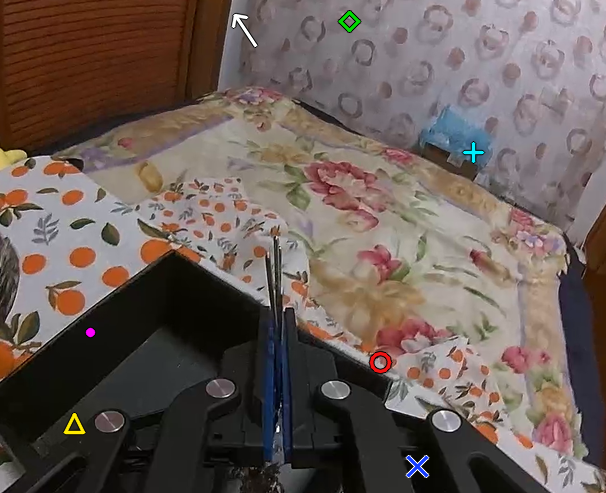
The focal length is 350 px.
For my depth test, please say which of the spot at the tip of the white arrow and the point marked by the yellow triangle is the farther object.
spot at the tip of the white arrow

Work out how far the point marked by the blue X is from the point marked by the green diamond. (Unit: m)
2.033

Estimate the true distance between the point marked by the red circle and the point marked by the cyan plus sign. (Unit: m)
1.501

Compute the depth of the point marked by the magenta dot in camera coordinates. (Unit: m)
0.138

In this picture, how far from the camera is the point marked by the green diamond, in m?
1.637

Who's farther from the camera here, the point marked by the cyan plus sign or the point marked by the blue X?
point marked by the cyan plus sign

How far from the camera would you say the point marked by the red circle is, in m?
0.538

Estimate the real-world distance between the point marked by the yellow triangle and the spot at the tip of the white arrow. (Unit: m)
2.264

